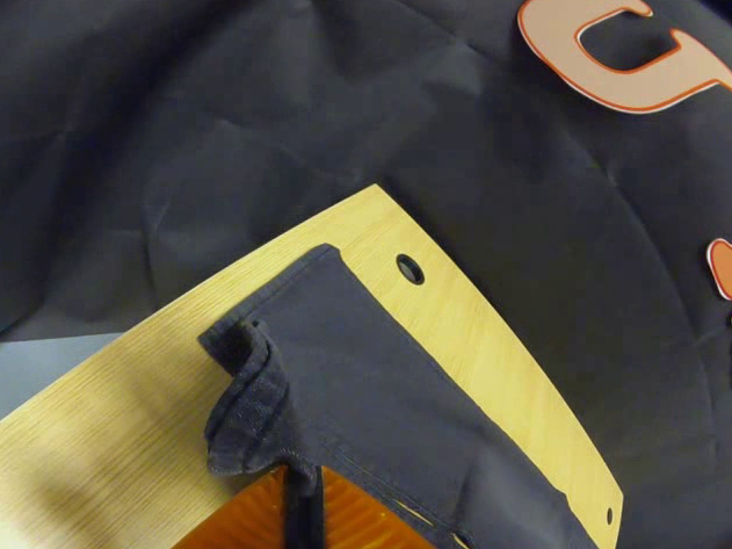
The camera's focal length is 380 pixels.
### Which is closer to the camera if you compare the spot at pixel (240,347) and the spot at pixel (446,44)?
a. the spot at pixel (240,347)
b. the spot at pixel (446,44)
a. the spot at pixel (240,347)

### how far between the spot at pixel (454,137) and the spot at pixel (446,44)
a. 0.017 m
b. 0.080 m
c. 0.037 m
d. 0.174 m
d. 0.174 m

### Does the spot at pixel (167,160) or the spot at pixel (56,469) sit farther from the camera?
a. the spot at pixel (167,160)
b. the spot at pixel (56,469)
a. the spot at pixel (167,160)

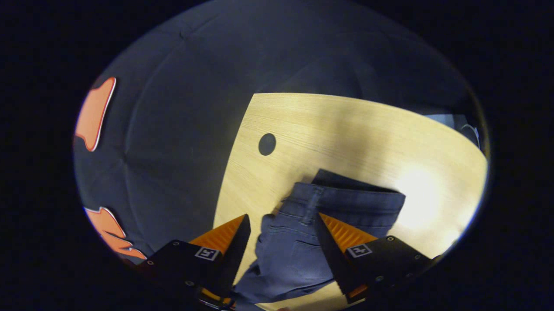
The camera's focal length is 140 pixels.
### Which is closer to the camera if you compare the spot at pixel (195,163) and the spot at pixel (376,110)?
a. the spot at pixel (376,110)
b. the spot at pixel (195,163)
a. the spot at pixel (376,110)

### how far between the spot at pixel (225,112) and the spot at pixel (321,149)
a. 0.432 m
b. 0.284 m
b. 0.284 m

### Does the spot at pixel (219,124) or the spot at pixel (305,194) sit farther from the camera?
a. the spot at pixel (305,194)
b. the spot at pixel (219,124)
b. the spot at pixel (219,124)

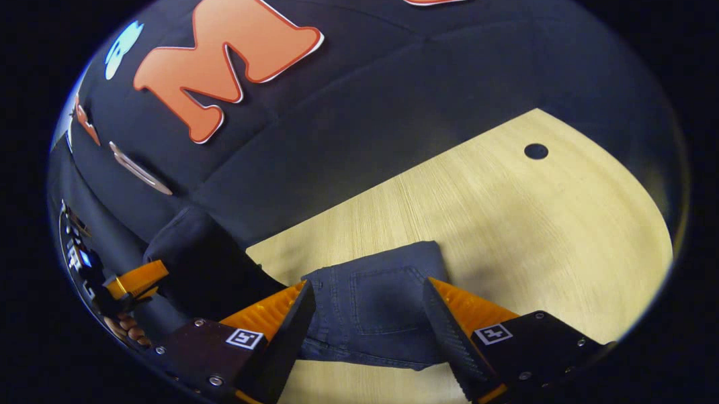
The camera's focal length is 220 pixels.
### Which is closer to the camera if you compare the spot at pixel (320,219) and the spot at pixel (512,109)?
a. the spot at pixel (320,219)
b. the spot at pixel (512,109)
b. the spot at pixel (512,109)

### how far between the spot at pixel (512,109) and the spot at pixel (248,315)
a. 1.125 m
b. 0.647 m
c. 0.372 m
b. 0.647 m

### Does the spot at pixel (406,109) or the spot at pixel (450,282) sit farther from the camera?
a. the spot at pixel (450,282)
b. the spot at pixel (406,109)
b. the spot at pixel (406,109)

